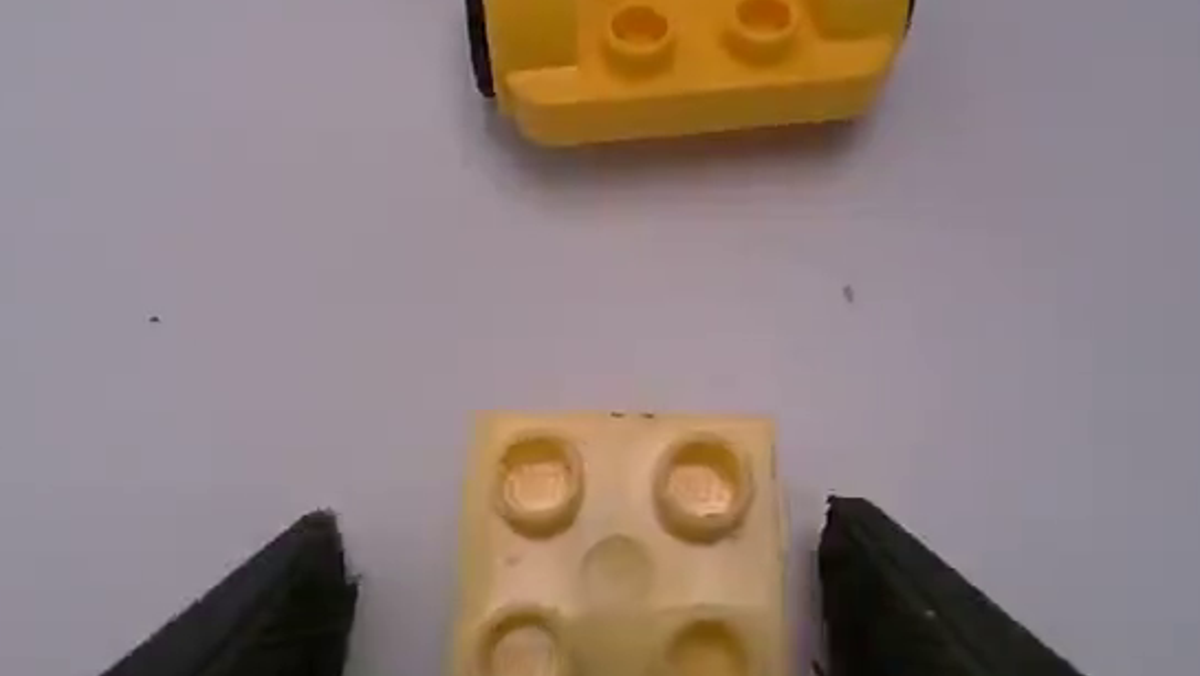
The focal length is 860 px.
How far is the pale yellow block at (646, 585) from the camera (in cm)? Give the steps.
True size ≈ 3.1 cm
Edge pixels: (461, 585), (784, 585)
Size in the image = 784 - 461 = 323 px
Depth = focal length * true size / size in the image = 860 * 3.1 / 323 = 8.3 cm
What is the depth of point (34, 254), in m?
0.125
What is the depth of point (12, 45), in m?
0.146
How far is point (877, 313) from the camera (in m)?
0.116
